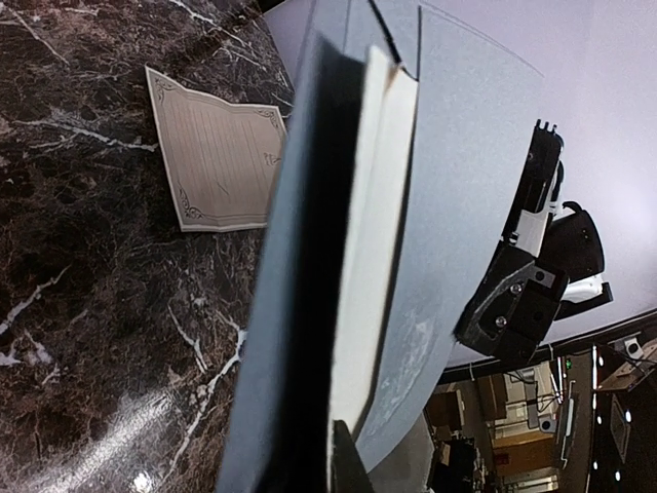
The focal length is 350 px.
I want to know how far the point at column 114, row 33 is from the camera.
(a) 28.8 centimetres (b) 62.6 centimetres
(a)

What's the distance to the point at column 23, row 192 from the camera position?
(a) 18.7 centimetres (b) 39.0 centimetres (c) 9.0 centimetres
(a)

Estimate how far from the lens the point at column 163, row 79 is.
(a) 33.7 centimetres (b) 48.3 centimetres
(a)

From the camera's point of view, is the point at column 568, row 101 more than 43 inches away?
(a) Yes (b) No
(b)

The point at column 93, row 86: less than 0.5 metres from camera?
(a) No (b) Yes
(b)

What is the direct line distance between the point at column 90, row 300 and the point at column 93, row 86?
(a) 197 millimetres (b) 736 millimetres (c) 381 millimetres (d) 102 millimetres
(a)

